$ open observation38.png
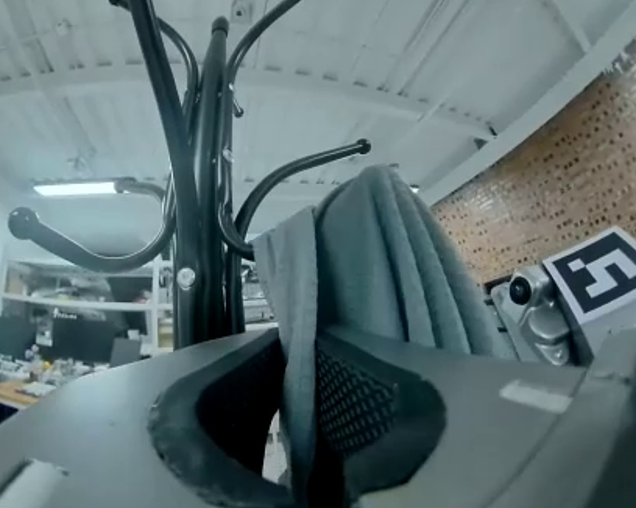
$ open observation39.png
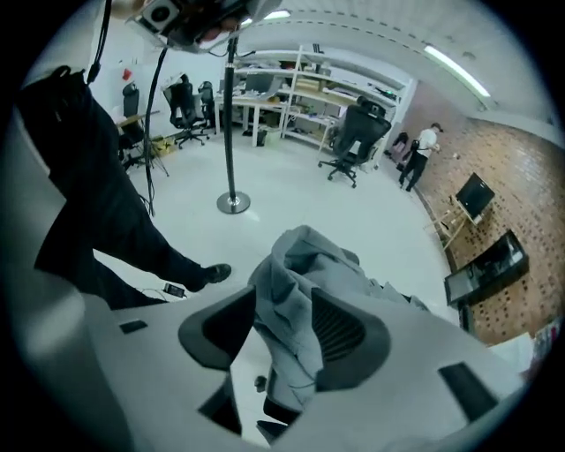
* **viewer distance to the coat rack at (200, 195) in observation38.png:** 0.15 metres
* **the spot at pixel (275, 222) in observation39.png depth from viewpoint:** 1.11 metres
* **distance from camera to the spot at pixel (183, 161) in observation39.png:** 1.53 metres
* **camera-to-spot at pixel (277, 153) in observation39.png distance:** 2.04 metres
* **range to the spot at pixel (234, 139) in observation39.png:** 2.22 metres
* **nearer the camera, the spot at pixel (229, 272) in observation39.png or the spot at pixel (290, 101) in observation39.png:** the spot at pixel (229, 272) in observation39.png
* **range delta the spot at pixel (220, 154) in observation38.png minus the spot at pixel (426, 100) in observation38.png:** -1.71 metres
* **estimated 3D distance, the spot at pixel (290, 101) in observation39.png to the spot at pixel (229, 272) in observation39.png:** 3.00 metres
